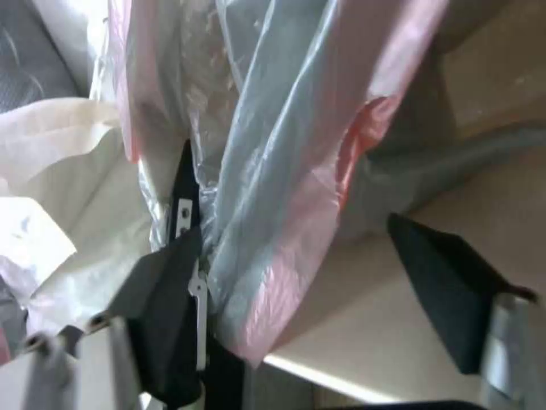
From the lens, point (53, 240) is about 30 cm away.
Ranking point (40, 85) and point (79, 77) by depth, the farther comes out as point (79, 77).
Out of point (57, 66) and point (151, 160), the one further from the camera is point (57, 66).
The distance from point (151, 160) to point (57, 66) is 51 cm.
The depth of point (123, 183) is 39 cm.
From the viewpoint of this photo, point (106, 220) is 38 cm away.
The segment joining point (79, 77) and point (123, 183) has a length of 31 cm.
